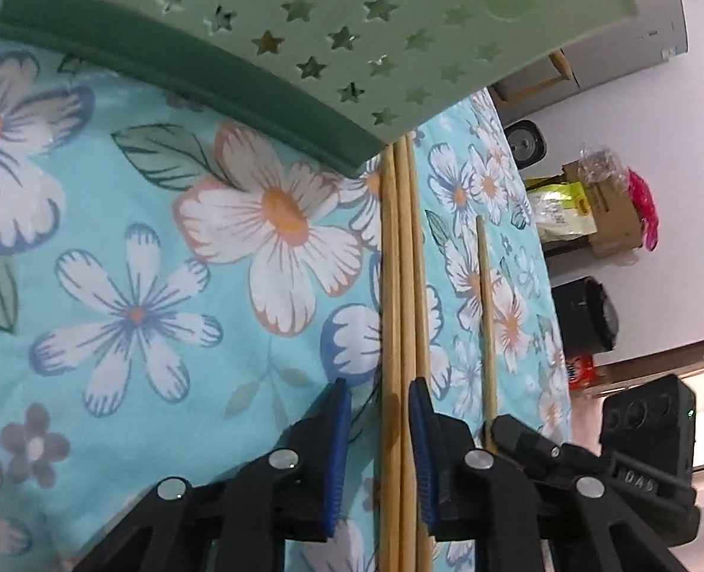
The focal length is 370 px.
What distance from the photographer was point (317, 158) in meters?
0.142

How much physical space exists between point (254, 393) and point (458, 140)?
0.758ft

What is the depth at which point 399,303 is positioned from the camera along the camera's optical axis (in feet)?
0.486

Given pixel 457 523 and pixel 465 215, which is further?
pixel 465 215

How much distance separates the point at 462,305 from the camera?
7.75 inches

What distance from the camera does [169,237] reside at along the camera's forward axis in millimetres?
90

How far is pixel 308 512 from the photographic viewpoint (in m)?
0.065

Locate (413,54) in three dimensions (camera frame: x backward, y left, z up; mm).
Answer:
(-106, -20, 79)

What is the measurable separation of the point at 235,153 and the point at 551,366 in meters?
0.294

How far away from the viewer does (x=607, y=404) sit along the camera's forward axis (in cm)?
23.7

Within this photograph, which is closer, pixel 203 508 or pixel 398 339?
pixel 203 508

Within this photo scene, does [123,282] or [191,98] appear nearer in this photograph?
[123,282]

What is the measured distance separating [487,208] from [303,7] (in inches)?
8.23

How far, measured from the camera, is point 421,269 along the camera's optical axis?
0.548ft

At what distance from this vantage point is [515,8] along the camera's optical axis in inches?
3.26

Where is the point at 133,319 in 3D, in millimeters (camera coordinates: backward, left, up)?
(-78, 54, -7)

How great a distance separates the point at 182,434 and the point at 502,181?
30.2cm
